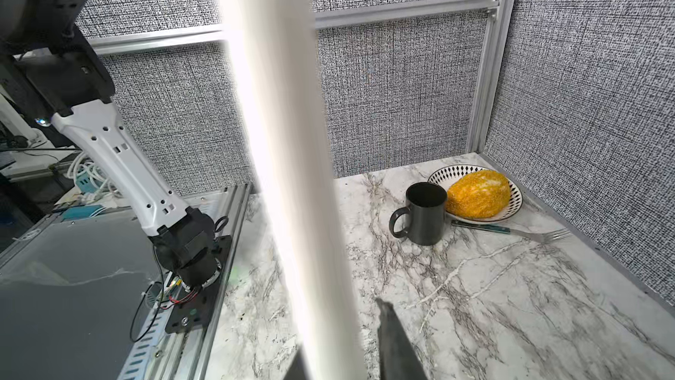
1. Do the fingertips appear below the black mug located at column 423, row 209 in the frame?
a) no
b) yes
b
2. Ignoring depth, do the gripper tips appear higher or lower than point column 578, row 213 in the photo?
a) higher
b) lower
b
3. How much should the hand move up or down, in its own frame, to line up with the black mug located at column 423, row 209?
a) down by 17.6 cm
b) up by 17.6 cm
a
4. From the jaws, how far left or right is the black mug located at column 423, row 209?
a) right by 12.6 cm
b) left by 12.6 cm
a
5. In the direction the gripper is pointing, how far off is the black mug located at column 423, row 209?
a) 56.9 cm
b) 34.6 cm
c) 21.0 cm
b
